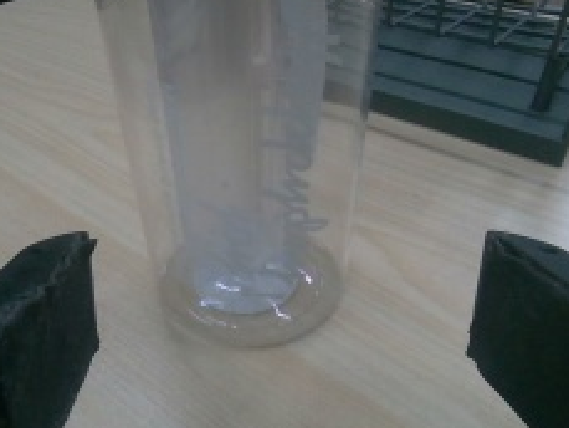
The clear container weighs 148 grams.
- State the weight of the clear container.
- 148 grams
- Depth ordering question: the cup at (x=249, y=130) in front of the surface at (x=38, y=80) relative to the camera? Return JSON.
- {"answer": true}
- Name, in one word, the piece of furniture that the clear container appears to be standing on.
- Table
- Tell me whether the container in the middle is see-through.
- Yes, it is.
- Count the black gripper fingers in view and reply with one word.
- Two
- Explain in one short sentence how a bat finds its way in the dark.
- Most bats find their way by making calls and listening for the echoes.
